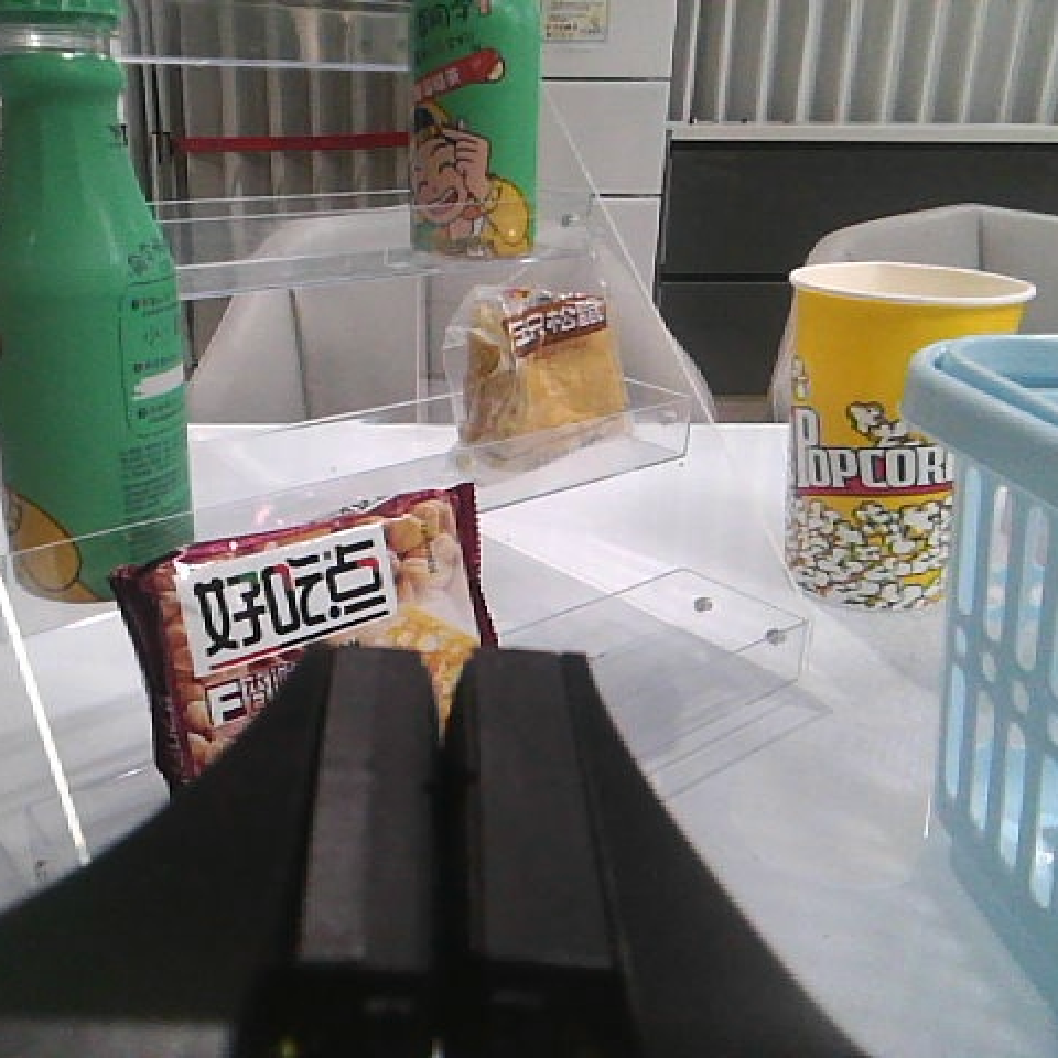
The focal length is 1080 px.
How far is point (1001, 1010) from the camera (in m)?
0.34
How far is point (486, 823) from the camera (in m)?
0.08
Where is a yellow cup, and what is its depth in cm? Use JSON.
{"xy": [869, 483], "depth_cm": 57.7}
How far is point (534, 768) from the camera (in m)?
0.09
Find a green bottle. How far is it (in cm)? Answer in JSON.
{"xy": [76, 276], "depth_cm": 34.4}
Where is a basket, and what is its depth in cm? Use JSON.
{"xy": [1041, 417], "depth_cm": 30.2}
